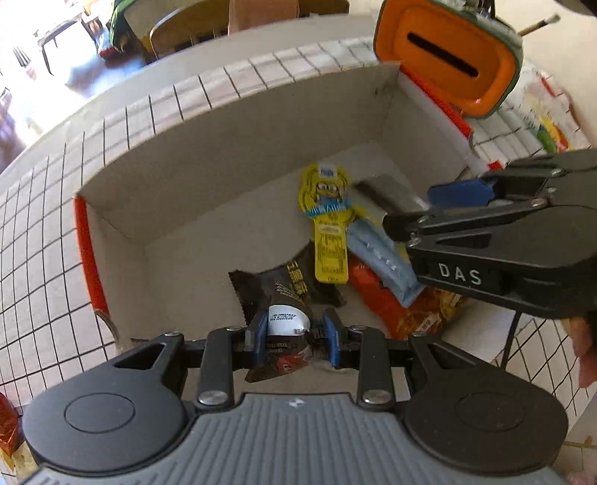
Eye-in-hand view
<question>What distance separates pixel (533, 246) from the camera in mm?</question>
<answer>About 63 millimeters</answer>
<question>The dark snack packet at (285, 328) is how far from pixel (419, 322) in mm?</question>
<answer>About 111 millimeters</answer>
<question>For this photo, is pixel (419, 322) or pixel (334, 40) closer to the camera?</question>
<answer>Pixel (419, 322)</answer>
<question>Tell me the distance between pixel (533, 246) and pixel (133, 200). (in mm)</question>
<answer>About 228 millimeters</answer>
<question>Figure out the depth difference between pixel (161, 94) and the closer dark snack packet at (285, 328)
(in mm)</question>
<answer>About 176 millimeters</answer>
<question>What distance separates pixel (97, 238) from pixel (305, 153) in mm?</question>
<answer>About 185 millimeters</answer>
<question>Tell which is farther away: pixel (305, 153) or pixel (97, 238).</question>
<answer>Pixel (305, 153)</answer>
<question>How far is pixel (133, 200) from where the picture was taken in mm?</question>
<answer>About 179 millimeters</answer>
